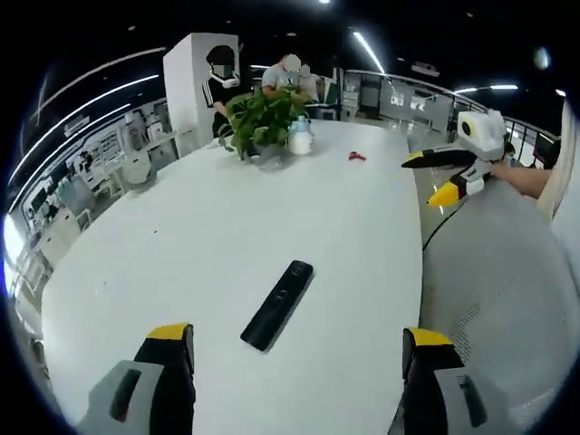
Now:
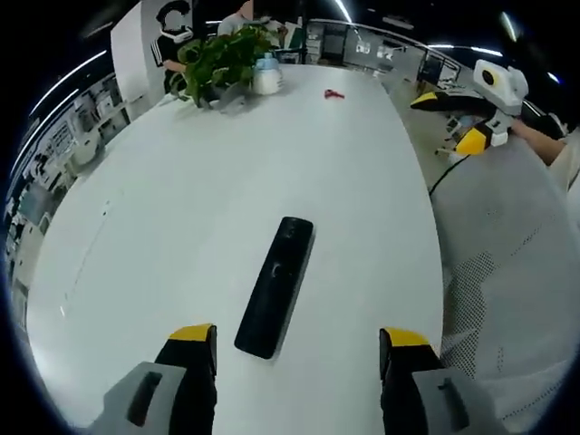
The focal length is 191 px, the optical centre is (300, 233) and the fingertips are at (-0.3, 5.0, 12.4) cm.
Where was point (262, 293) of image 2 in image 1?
[268, 307]
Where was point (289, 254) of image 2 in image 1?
[293, 285]
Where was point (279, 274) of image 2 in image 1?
[283, 297]
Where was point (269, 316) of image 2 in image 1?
[270, 322]
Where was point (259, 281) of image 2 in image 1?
[268, 299]
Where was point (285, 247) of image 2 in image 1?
[291, 281]
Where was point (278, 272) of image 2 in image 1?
[283, 295]
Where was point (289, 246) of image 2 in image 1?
[294, 280]
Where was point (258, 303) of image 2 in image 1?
[264, 313]
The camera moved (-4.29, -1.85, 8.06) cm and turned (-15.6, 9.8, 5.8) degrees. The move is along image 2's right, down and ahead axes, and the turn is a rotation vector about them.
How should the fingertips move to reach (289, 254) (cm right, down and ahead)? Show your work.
Same point in image 1: (293, 285)
Lens distortion: small
Without the rotation = (293, 285) rotated by (15.6, -9.8, -5.8) degrees = (263, 234)
Disparity in x = 263 - 289 = -26 px
Pixels from centre = 263 - 300 = -37 px
Depth = (focal length × move right - pixels from centre × move ahead) / disparity = (191 × (-4.29) - (-37) × 8.06) / (-26) = (-819.39 - (-298.22)) / (-26) = -521.17 / (-26) = 20.0 cm
Right of the camera = (x - centre x) × depth / focal length = (289 - 300) × 20.0 / 191 = -1.2 cm
Down from the camera = (y - centre y) × depth / focal length = (254 - 233) × 20.0 / 191 = 2.2 cm
From the fingertips = (right, down, depth) - fingertips = (-1.2, 2.2, 20.0) - (-0.3, 5.0, 12.4) = (-0.9, -2.8, 7.6) cm
Is that point where the fingertips would close? no
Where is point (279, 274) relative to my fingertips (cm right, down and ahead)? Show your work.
Same point in image 1: (283, 297)
Lens distortion: too large to triangulate
Estimated depth ≈ 18.1 cm
Right of the camera = (x - centre x) × depth / focal length = (279 - 300) × 18.1 / 191 = -2.0 cm
Down from the camera = (y - centre y) × depth / focal length = (274 - 233) × 18.1 / 191 = 3.9 cm
From the fingertips = (right, down, depth) - fingertips = (-2.0, 3.9, 18.1) - (-0.3, 5.0, 12.4) = (-1.7, -1.1, 5.7) cm
Is that point where the fingertips would close? no
